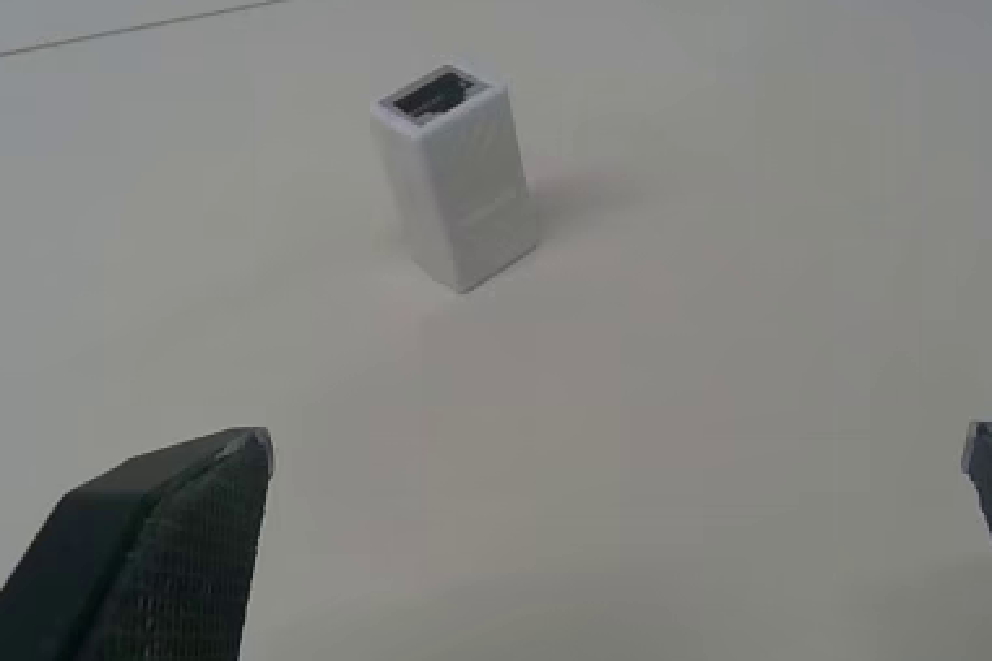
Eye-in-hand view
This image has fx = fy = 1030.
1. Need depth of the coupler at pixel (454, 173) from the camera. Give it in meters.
0.183 meters
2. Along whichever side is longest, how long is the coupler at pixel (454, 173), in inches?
1.6 inches
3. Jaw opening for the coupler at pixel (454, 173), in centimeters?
2.5 centimeters
